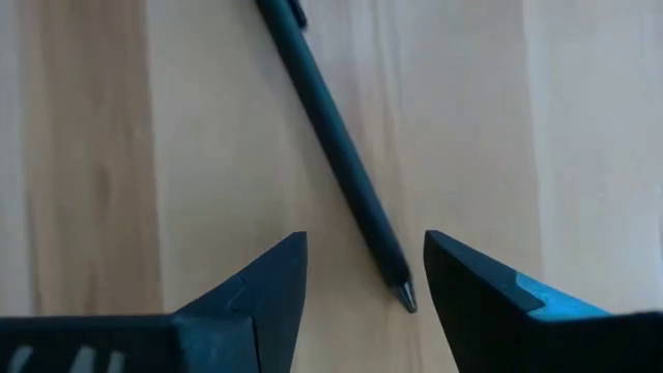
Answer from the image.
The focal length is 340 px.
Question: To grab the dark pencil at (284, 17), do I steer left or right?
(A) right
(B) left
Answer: (B) left

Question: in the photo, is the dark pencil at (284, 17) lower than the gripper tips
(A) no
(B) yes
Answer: (A) no

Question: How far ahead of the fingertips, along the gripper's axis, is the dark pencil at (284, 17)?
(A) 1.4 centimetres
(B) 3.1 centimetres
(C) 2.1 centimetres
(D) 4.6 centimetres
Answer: (B) 3.1 centimetres

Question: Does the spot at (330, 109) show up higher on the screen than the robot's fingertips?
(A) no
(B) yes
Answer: (B) yes

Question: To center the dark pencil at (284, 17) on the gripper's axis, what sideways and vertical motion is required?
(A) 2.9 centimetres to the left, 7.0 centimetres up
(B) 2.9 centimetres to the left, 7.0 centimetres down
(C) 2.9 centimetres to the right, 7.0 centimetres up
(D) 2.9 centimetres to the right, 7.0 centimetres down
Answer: (A) 2.9 centimetres to the left, 7.0 centimetres up

